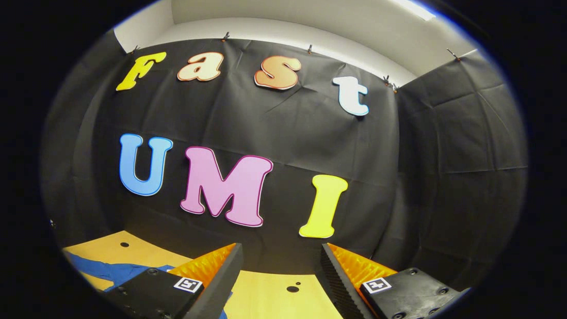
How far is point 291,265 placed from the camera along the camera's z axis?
2.043 feet

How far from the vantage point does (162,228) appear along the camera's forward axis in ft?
1.831

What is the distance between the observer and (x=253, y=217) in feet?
1.981

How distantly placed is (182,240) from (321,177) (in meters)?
0.709

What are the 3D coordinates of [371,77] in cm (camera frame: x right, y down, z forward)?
(62.5, -68.1, 91.8)

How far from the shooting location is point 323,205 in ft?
2.126

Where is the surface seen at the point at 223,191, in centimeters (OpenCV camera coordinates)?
(-23.2, 13.9, 59.7)

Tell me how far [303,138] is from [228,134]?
30.1 centimetres

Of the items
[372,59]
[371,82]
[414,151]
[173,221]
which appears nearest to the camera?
[173,221]

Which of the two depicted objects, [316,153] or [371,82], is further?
[371,82]

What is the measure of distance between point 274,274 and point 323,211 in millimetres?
445

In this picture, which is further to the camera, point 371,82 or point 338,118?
point 371,82

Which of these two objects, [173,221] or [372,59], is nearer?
[173,221]

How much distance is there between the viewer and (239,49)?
0.712 metres

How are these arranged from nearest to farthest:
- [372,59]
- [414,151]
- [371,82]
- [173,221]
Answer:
1. [173,221]
2. [414,151]
3. [371,82]
4. [372,59]

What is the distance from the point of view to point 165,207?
0.565 meters

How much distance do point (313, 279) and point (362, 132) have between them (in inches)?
35.14

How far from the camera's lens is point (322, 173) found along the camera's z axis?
2.185 feet

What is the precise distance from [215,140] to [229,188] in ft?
0.734

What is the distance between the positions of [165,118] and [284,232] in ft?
2.556

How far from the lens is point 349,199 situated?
683 millimetres

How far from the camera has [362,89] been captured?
846 mm

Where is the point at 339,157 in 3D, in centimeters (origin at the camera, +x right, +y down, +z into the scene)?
(25.0, -1.4, 70.6)
